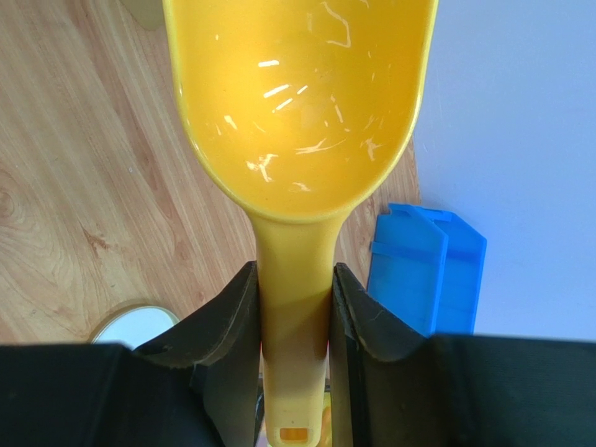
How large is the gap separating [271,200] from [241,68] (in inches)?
1.31

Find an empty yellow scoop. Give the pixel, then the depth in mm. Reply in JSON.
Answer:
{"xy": [301, 103], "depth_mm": 101}

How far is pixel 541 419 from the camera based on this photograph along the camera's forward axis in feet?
0.099

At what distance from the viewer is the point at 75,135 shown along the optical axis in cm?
27.3

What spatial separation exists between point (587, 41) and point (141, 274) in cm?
53.5

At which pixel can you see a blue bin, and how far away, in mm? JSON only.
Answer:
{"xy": [422, 270], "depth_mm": 530}

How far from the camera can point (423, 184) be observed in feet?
2.232

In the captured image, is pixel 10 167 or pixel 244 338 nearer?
pixel 244 338

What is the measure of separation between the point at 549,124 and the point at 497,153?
7.5 centimetres

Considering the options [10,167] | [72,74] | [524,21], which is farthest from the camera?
[524,21]

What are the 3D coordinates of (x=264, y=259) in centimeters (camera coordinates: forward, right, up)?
(11.1, -0.9, -1.0)

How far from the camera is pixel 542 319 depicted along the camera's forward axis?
66.5 cm

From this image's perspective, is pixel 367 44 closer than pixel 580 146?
Yes

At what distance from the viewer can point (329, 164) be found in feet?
0.341

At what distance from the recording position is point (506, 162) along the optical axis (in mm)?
576

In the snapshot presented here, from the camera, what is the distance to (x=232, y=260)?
394mm

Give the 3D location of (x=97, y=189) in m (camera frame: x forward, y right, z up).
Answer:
(0.288, -0.146, 0.025)

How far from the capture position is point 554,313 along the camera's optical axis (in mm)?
647

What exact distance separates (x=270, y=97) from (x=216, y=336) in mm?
59
